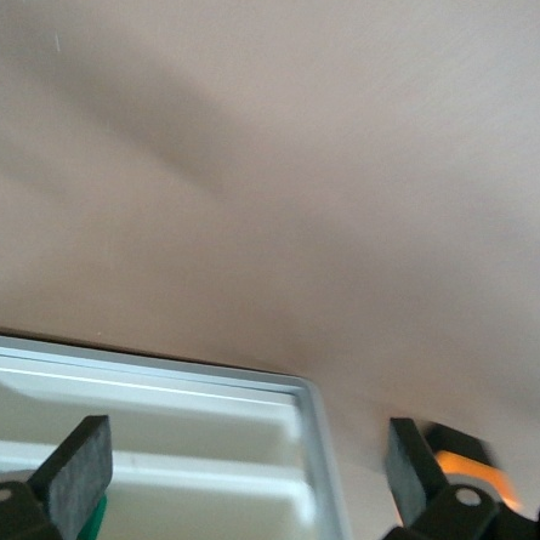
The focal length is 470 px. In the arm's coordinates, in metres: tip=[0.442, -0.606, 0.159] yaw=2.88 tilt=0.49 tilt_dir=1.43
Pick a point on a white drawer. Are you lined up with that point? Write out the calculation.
White drawer: at (312, 421)
Going straight down, the gripper lands at: (244, 223)
Error right in the picture ≈ 0.042 m
Error up in the picture ≈ -0.149 m
Picture right, in the arm's axes = (cos(yaw), sin(yaw)) = (cos(2.88), sin(2.88)) = (-0.966, 0.259)
Picture up, in the arm's axes = (-sin(yaw), cos(yaw)) = (-0.259, -0.966)
Move = error right * picture right + error up * picture up = 0.042 * (-0.966, 0.259) + (-0.149) * (-0.259, -0.966) = (-0.002, 0.155) m
New position = tip + move = (0.442, -0.606) + (-0.002, 0.155) = (0.440, -0.451) m
Length of the move = sqrt((-0.002)^2 + 0.155^2) = 0.155 m
Lined up (within 0.02 m)? 0.155 >= 0.02, so no
